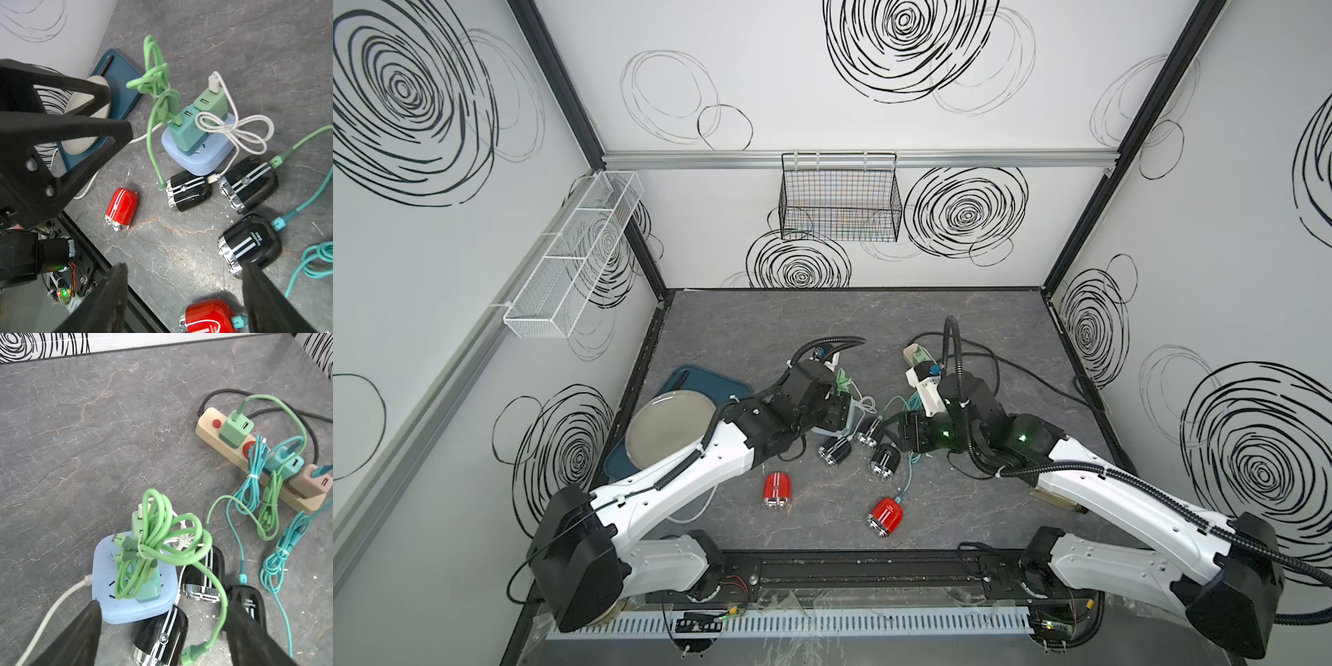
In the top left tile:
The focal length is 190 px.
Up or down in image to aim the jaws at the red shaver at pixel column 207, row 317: down
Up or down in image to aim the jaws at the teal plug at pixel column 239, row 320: down
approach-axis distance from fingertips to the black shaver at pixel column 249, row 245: 0.094 m
